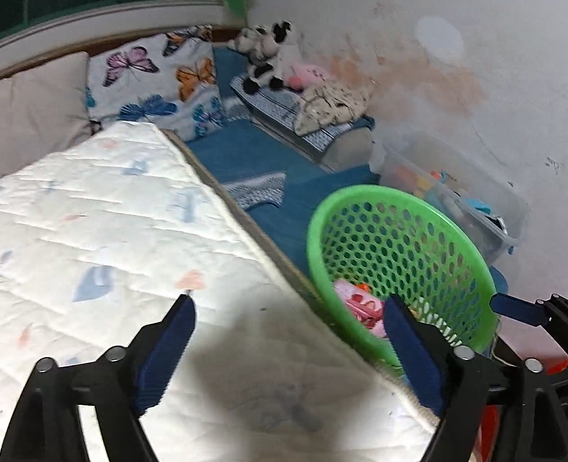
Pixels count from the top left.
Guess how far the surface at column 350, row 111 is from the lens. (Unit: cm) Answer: approx. 88.8 centimetres
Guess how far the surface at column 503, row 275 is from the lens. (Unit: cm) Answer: approx. 72.2 centimetres
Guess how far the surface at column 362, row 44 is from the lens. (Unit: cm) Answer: approx. 87.5 centimetres
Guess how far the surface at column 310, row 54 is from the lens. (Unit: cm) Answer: approx. 109.0 centimetres
